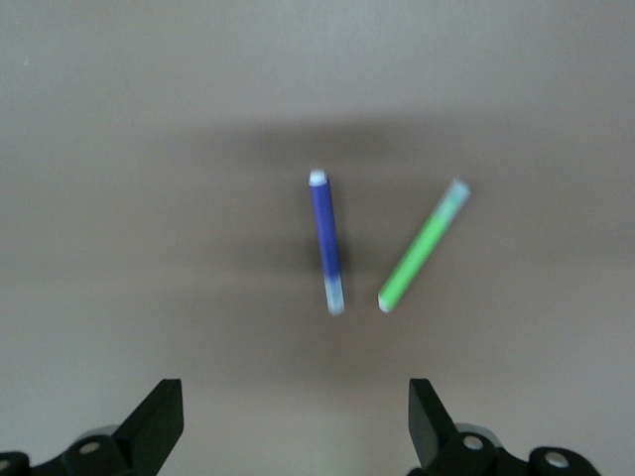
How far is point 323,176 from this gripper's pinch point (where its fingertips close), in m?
0.188

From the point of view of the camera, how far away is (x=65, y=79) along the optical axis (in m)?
0.293

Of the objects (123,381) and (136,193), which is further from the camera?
(123,381)

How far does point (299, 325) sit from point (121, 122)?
0.239 metres

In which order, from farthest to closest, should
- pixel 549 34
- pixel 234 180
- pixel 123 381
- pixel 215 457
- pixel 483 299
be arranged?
pixel 215 457, pixel 123 381, pixel 483 299, pixel 234 180, pixel 549 34

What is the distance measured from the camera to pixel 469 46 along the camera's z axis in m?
0.267

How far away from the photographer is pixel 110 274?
371 millimetres

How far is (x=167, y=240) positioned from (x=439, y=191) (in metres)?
0.243

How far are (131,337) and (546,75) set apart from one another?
44.3 centimetres

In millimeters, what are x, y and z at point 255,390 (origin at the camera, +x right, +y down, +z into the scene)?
(-72, 165, 427)

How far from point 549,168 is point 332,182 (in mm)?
171

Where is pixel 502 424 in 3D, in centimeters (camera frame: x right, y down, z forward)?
(20.3, 20.4, 42.4)

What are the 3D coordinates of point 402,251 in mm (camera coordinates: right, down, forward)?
(72, 8, 340)

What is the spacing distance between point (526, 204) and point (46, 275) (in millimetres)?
449

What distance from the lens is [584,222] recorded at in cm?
31.8

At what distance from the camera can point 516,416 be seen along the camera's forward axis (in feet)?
1.371

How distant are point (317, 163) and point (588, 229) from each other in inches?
9.24

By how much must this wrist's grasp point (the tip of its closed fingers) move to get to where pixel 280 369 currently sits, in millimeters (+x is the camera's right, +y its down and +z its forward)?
(-33, 74, 246)

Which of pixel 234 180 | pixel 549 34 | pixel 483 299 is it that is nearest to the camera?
pixel 549 34

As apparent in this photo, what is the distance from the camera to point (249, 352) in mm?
402

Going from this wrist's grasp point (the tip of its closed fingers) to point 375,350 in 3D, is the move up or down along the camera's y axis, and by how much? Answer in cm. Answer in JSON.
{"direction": "down", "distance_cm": 4.8}

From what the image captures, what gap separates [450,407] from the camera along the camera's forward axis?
416 mm

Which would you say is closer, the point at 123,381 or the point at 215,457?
the point at 123,381

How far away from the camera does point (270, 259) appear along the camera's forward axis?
1.154 feet

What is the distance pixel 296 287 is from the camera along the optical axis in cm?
36.3

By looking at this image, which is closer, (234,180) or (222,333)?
(234,180)

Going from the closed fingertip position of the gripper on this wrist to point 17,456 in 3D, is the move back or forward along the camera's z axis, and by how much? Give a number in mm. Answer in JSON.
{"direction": "back", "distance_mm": 65}
